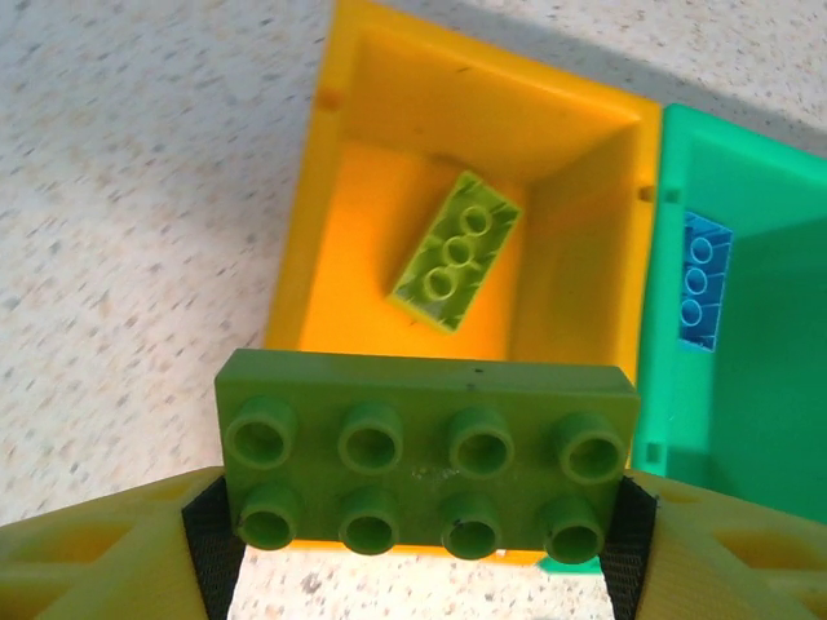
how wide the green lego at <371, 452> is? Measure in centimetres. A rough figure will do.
I'd estimate 3 cm.
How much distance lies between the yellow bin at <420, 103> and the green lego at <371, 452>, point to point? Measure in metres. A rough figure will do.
I get 0.15 m.
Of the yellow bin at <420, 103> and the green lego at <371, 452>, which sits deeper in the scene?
Probably the yellow bin.
